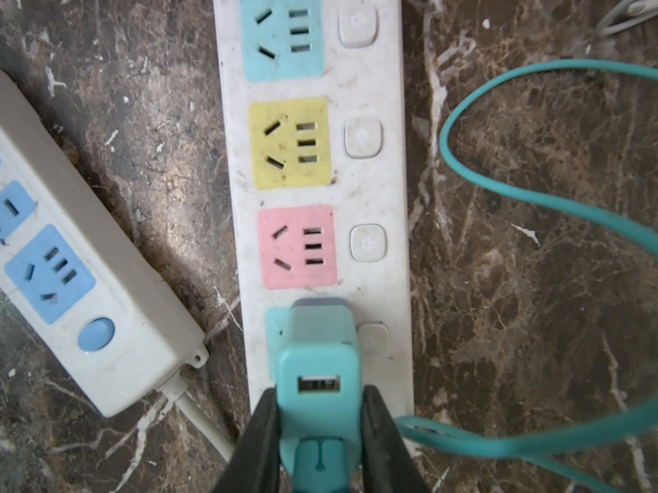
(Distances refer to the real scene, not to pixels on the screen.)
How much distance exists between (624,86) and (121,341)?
0.274 metres

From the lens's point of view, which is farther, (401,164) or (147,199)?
(147,199)

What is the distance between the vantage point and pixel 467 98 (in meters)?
0.143

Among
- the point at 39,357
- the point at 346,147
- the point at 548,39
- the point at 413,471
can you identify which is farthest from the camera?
the point at 39,357

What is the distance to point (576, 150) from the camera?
14.6cm

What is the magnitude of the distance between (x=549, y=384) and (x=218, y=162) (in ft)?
0.712

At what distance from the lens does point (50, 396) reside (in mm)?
164

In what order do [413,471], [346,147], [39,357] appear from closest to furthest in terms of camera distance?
[413,471], [346,147], [39,357]

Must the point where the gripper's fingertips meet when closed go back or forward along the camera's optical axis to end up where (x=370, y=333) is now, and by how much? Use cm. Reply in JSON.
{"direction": "forward", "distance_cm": 2.9}

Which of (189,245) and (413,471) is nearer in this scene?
(413,471)

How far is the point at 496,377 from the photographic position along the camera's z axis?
0.521ft

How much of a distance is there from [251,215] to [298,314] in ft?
0.152

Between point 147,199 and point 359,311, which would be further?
point 147,199

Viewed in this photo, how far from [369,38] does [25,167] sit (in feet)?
0.530

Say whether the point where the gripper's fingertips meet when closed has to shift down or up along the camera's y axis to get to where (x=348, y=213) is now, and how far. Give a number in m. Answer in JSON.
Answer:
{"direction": "up", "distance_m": 0.063}

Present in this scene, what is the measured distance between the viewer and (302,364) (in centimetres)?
8.1

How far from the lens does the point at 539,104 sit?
5.65 inches

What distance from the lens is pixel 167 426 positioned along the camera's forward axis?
6.49 inches

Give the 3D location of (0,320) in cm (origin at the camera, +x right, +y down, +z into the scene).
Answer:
(-19.6, 4.1, 16.0)

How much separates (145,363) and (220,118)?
121 millimetres

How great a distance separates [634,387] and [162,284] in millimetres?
267

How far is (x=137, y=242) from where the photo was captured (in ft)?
0.503

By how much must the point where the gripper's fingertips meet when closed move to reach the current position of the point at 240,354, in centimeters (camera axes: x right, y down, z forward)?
(-4.8, 0.9, 6.5)

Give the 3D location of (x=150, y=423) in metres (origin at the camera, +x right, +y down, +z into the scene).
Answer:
(-0.108, 0.100, 0.165)

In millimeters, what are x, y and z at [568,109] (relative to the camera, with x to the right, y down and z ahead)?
(122, -65, 144)

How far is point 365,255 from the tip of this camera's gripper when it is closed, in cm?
5.6

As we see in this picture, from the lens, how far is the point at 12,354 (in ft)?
0.531
